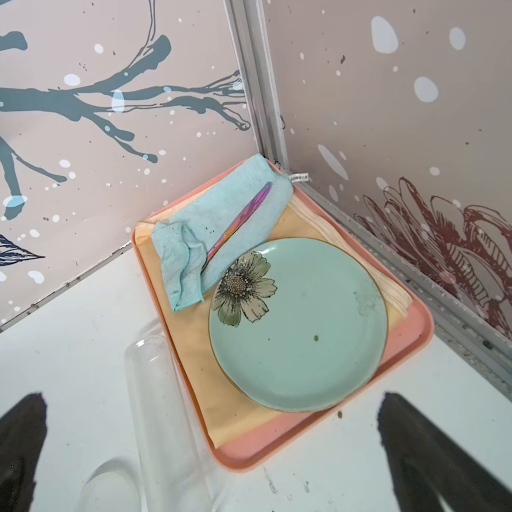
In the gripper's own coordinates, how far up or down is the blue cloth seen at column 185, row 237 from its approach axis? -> In the gripper's frame, the vertical correction needed to align with the blue cloth seen at column 185, row 237 is 165 mm down.
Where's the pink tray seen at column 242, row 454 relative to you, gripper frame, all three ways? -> That's 31 mm right, 255 mm down and 138 mm forward.
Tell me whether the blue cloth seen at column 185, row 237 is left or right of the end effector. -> Pretty sure it's left.
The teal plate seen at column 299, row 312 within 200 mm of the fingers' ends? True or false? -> false
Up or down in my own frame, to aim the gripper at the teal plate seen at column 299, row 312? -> For pointing at the teal plate seen at column 299, row 312, the required vertical shift in the gripper's frame is down.
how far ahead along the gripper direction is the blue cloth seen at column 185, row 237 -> Around 382 mm forward.
